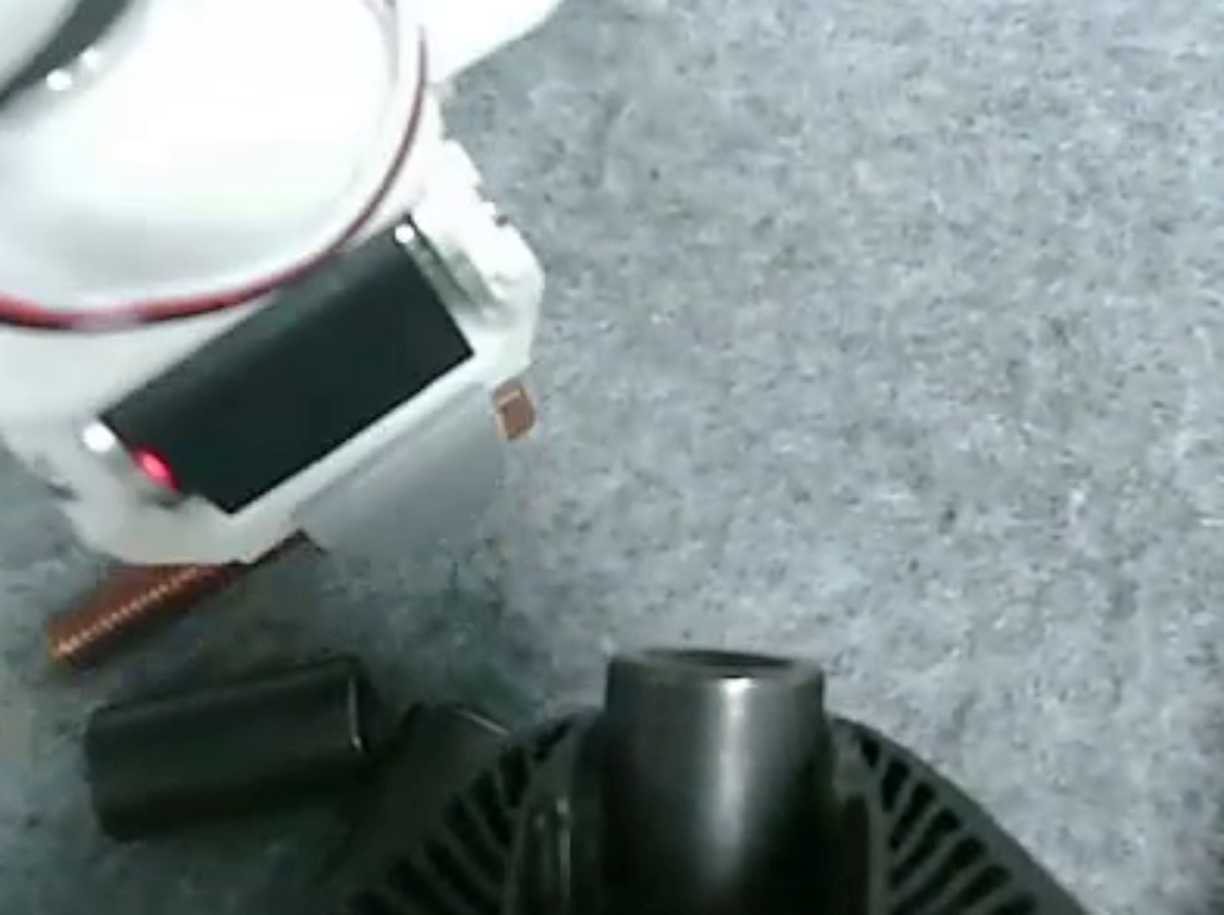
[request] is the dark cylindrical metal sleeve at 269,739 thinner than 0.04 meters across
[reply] yes
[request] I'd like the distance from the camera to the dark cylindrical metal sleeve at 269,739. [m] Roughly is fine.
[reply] 0.18 meters
